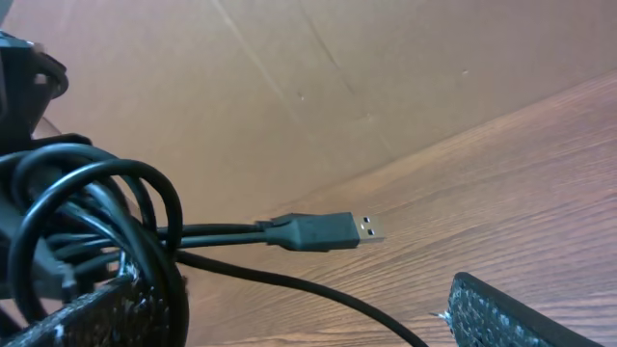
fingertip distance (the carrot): not in the image
pixel of the USB plug: (328, 231)
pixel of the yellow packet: not in this picture
